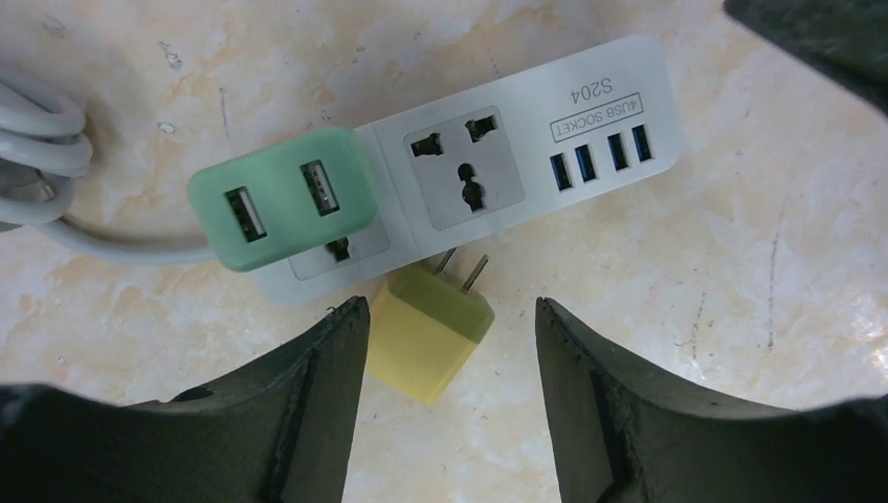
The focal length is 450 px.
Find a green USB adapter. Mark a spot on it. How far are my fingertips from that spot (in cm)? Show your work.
Where the fingertips would meet: at (451, 310), depth ≈ 14.9 cm
Green USB adapter: at (283, 200), depth ≈ 10.3 cm
Ahead = object depth - fingertip depth = 10.3 - 14.9 = -4.6 cm
Right of the fingertips ≈ -3.9 cm
Down from the fingertips ≈ -3.1 cm
Distance = √(ahead² + right² + down²) = √((-4.6)² + (-3.9)² + (-3.1)²) = 6.8 cm
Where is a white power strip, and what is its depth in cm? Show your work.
Position in the image: (586, 116)
Edge pixels: (435, 101), (484, 236)
Apparent size = √((484 - 435)² + (236 - 101)²) = 144 px
Physical size ≈ 4.8 cm
Distance from the camera = focal length · physical size / apparent size = 450 · 4.8 / 144 = 15.0 cm
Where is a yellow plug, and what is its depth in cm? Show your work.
Position in the image: (429, 330)
Edge pixels: (386, 284), (474, 348)
Apparent size = √((474 - 386)² + (348 - 284)²) = 109 px
Physical size ≈ 4.1 cm
Distance from the camera = focal length · physical size / apparent size = 450 · 4.1 / 109 = 16.9 cm
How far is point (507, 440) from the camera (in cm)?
20.9
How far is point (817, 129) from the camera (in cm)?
19.8
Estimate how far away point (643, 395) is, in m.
0.073
